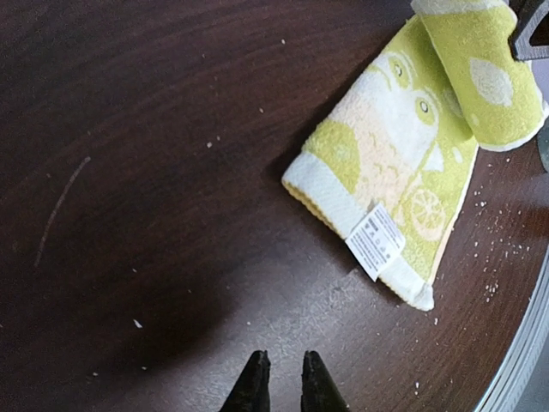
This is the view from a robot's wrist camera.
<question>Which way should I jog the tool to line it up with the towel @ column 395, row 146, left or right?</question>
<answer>Looks like right.</answer>
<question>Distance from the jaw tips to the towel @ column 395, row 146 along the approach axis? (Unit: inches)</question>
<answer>Roughly 4.5 in ahead of the tips.</answer>
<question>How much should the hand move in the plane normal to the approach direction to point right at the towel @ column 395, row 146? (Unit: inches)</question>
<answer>Go 2.8 in right and 2.2 in up.</answer>
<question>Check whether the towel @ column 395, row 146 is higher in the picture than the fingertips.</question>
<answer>Yes.</answer>
